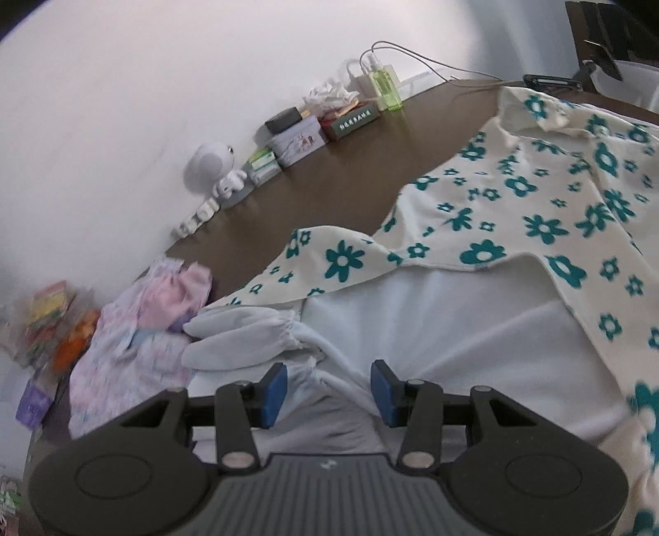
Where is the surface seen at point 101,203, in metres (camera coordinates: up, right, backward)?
(0.202, -0.498, -0.507)

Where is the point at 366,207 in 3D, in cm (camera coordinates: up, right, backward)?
(9.3, 4.0, -31.1)

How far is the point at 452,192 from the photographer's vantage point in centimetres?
22.8

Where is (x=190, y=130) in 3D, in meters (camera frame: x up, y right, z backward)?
(0.336, -0.283, -0.511)

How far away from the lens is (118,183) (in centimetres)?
50.4

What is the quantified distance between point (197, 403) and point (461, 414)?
86 mm

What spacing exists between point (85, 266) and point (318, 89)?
670 mm

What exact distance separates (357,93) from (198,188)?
15.21 inches

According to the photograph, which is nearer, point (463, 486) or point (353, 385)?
point (463, 486)

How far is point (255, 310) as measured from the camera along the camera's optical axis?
213 mm

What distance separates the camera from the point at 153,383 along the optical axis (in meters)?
0.253

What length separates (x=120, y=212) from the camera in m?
0.537

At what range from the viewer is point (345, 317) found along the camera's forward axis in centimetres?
19.6

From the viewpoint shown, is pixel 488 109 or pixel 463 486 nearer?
pixel 463 486

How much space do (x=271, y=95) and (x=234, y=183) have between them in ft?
0.680

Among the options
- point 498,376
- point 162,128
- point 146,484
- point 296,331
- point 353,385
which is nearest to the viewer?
point 146,484

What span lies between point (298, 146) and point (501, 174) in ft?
1.389

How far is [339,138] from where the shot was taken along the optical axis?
0.525 meters

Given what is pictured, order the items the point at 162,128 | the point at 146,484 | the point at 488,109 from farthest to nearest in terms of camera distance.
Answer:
1. the point at 162,128
2. the point at 488,109
3. the point at 146,484

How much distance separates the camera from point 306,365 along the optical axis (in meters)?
0.173

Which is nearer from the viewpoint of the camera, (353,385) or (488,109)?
(353,385)

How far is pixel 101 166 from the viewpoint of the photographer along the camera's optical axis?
1.532 feet

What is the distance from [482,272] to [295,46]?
2.016 ft
